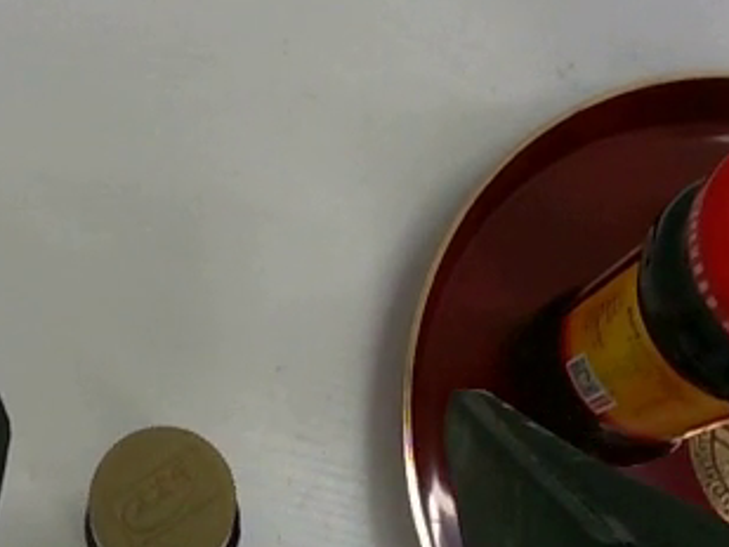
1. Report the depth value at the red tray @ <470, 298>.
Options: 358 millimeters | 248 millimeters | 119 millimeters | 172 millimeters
358 millimeters
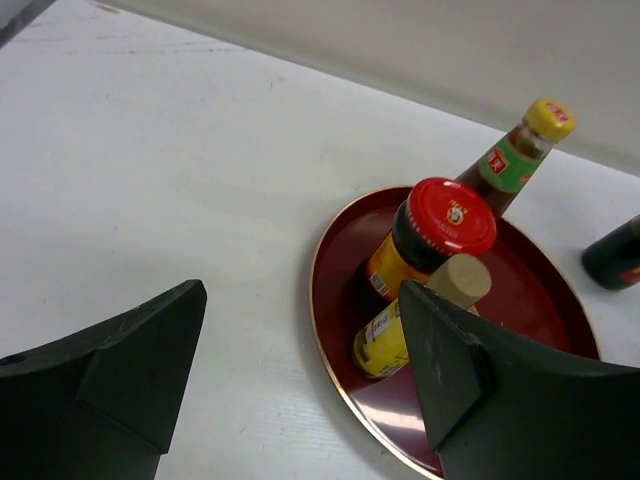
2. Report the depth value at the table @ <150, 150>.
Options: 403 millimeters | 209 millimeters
403 millimeters
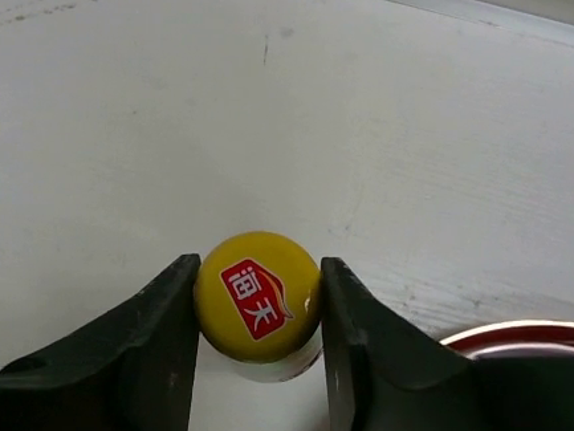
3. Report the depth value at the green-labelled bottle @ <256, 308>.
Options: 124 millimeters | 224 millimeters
124 millimeters
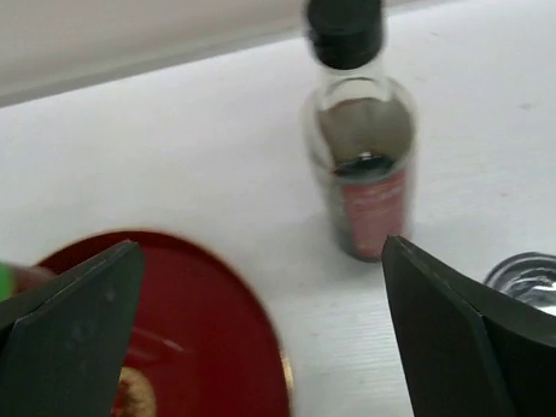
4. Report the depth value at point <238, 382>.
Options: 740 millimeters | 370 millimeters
370 millimeters
